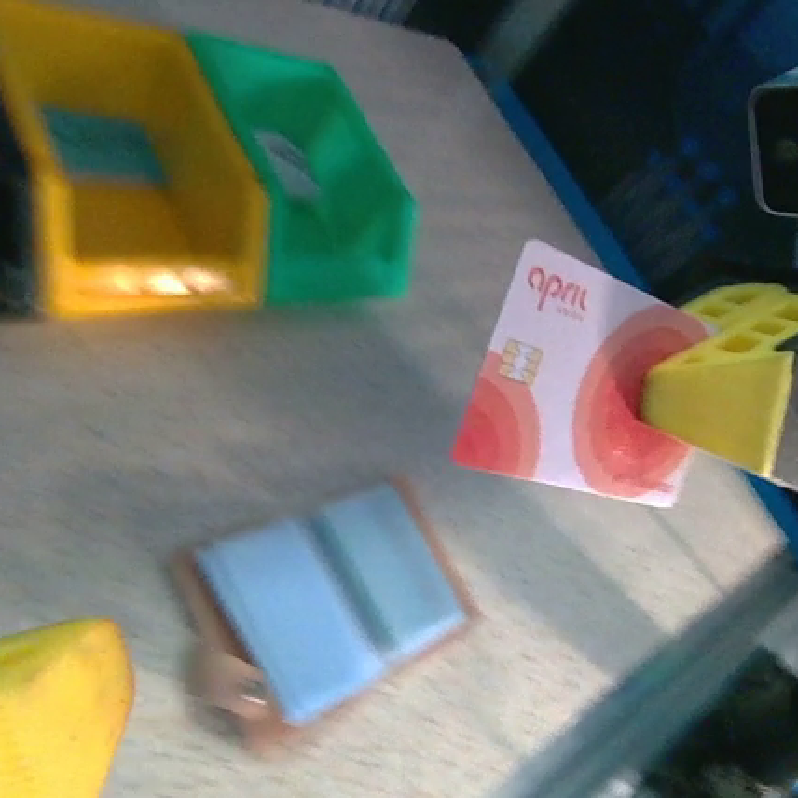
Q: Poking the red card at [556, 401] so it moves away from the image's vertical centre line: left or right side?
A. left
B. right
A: A. left
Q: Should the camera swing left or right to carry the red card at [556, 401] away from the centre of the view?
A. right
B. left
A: B. left
